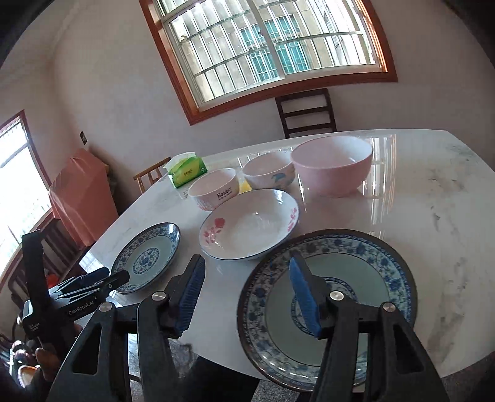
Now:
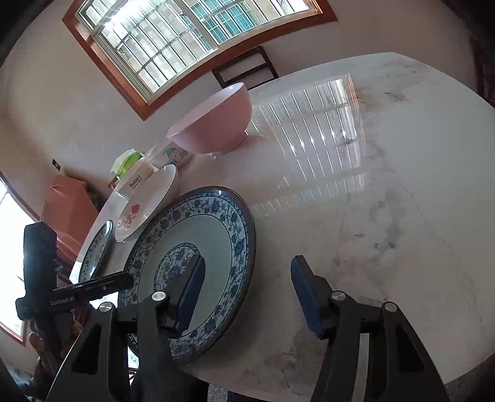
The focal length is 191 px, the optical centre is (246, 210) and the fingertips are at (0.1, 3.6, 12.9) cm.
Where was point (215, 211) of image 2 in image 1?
[361, 253]
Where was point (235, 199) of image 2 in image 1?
[386, 248]
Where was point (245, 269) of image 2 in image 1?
[408, 299]
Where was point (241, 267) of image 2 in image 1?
[403, 298]
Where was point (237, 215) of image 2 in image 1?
[389, 261]
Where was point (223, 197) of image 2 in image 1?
[371, 243]
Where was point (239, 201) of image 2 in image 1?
[391, 250]
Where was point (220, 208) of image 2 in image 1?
[367, 252]
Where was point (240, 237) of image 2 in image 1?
[395, 278]
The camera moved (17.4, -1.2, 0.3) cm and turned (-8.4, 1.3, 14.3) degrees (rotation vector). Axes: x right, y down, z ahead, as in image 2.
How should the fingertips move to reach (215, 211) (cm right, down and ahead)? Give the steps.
In image 1: (361, 253)
Lens distortion: too large to triangulate
Estimated depth ≈ 19.6 cm
Right of the camera = (x − centre x) × depth ÷ focal length = (215 − 246) × 19.6 ÷ 191 = -3.2 cm
Down from the camera = (y − centre y) × depth ÷ focal length = (211 − 210) × 19.6 ÷ 191 = 0.1 cm
Offset = (right, down, depth) − fingertips = (-3.2, 0.1, 19.6) − (0.1, 3.6, 12.9) = (-3.3, -3.5, 6.7) cm
Between the fingers? no
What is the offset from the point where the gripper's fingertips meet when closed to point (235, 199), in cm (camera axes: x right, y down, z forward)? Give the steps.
In image 1: (386, 248)
Lens distortion: too large to triangulate
Estimated depth ≈ 17.3 cm
Right of the camera = (x − centre x) × depth ÷ focal length = (235 − 246) × 17.3 ÷ 191 = -1.0 cm
Down from the camera = (y − centre y) × depth ÷ focal length = (199 − 210) × 17.3 ÷ 191 = -1.0 cm
Offset = (right, down, depth) − fingertips = (-1.0, -1.0, 17.3) − (0.1, 3.6, 12.9) = (-1.1, -4.6, 4.4) cm
Between the fingers? no
